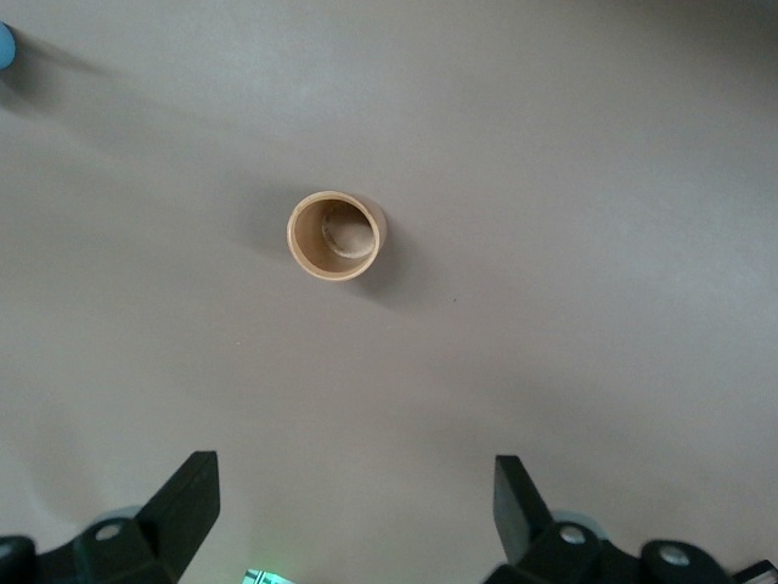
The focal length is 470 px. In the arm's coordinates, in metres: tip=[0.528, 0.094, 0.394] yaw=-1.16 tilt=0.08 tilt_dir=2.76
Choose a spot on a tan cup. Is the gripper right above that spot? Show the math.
Tan cup: at (336, 230)
Where the gripper would land: (398, 286)
Error right in the picture: about -0.069 m
Error up in the picture: about 0.067 m
Picture right, in the arm's axes = (cos(yaw), sin(yaw)) = (cos(-1.16), sin(-1.16)) = (0.399, -0.917)
Picture up, in the arm's axes = (-sin(yaw), cos(yaw)) = (0.917, 0.399)
Move = error right * picture right + error up * picture up = -0.069 * (0.399, -0.917) + 0.067 * (0.917, 0.399) = (0.034, 0.090) m
Target = tip + move = (0.528, 0.094) + (0.034, 0.090) = (0.562, 0.184) m
Distance to move = sqrt(0.034^2 + 0.090^2) = 0.096 m
Lined up (within 0.02 m)? 0.096 >= 0.02, so no
